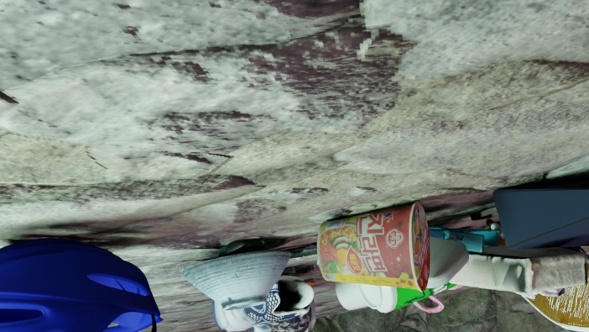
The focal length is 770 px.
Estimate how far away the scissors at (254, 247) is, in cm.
98.1
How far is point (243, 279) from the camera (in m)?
0.927
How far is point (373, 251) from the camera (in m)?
0.806
